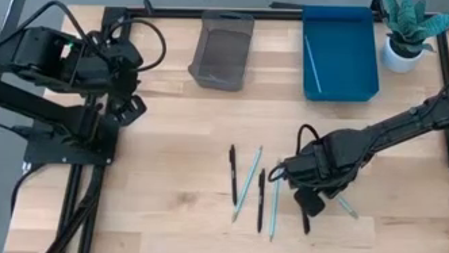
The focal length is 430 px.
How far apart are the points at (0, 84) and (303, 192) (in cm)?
62.1
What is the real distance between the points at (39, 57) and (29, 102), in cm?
29.0
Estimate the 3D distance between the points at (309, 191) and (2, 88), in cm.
62.6
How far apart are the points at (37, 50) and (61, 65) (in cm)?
6.4
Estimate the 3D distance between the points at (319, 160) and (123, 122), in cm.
35.9
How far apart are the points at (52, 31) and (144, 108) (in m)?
0.197
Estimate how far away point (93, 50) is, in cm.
77.4
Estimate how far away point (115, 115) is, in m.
0.753
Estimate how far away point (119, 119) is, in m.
0.750
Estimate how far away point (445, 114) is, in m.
0.673
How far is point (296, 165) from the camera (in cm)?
80.9
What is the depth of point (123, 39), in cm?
74.0
